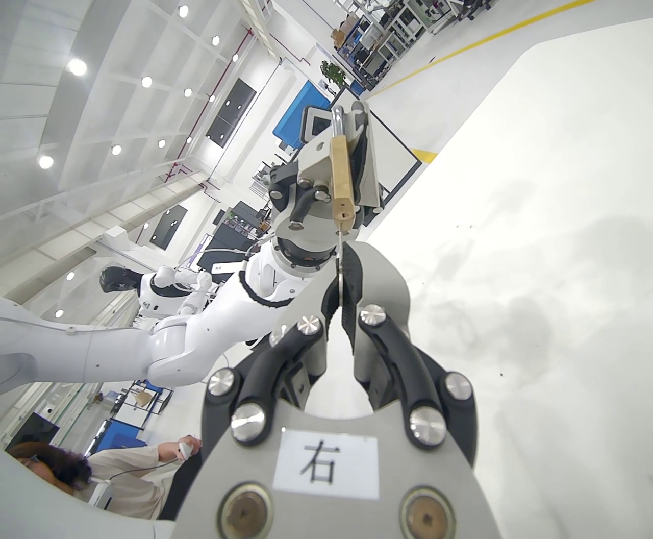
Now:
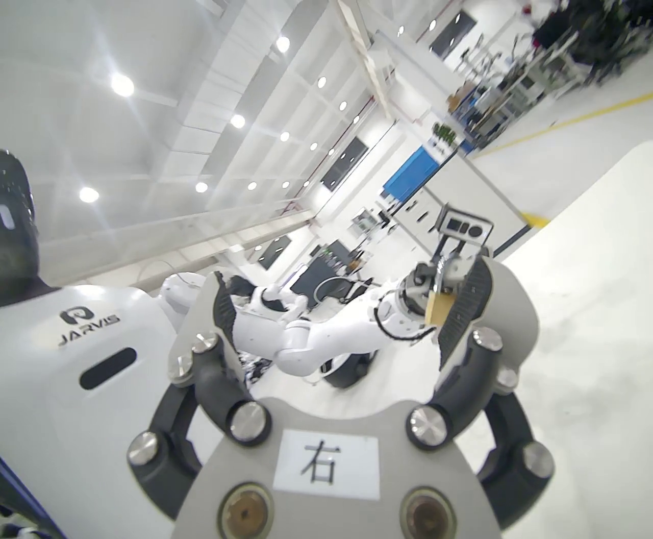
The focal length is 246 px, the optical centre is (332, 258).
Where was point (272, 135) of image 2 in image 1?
[129, 82]
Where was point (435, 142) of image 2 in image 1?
[327, 84]
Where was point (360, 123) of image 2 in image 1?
[241, 62]
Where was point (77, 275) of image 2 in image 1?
out of view
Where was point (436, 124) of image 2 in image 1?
[324, 63]
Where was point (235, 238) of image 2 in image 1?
[111, 218]
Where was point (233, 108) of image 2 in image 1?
[68, 51]
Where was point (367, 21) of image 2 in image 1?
out of view
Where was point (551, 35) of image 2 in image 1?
out of view
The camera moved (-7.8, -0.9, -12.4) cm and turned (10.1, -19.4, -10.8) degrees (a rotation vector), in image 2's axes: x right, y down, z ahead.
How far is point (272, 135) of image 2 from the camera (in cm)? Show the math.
Same point in image 1: (129, 82)
Lens distortion: too large to triangulate
Estimated depth ≈ 539.1 cm
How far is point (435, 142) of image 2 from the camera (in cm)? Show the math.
Same point in image 1: (327, 84)
Lens distortion: small
With the camera's turn undone = (327, 84) rotated by (-10.1, 19.4, 10.8) degrees = (437, 143)
Parallax in x = 437 - 435 = 2 px, too small to triangulate
Estimated depth ≈ 607.4 cm
